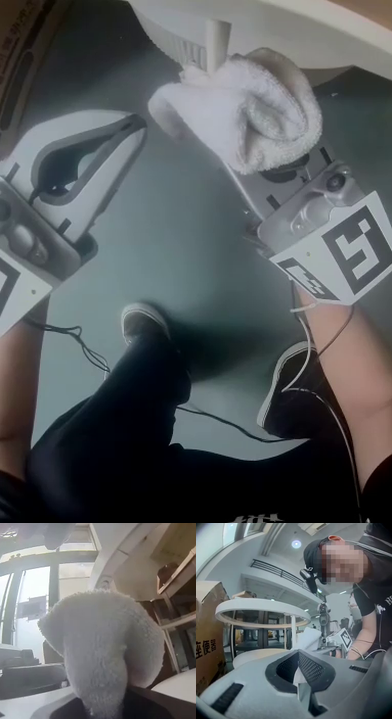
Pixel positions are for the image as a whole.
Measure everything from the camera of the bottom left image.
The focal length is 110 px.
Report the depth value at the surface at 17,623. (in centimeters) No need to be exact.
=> 151 centimeters
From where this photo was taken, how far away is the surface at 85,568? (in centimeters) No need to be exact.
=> 224 centimeters
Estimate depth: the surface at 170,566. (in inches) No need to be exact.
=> 24 inches
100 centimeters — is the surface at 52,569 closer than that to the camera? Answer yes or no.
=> no
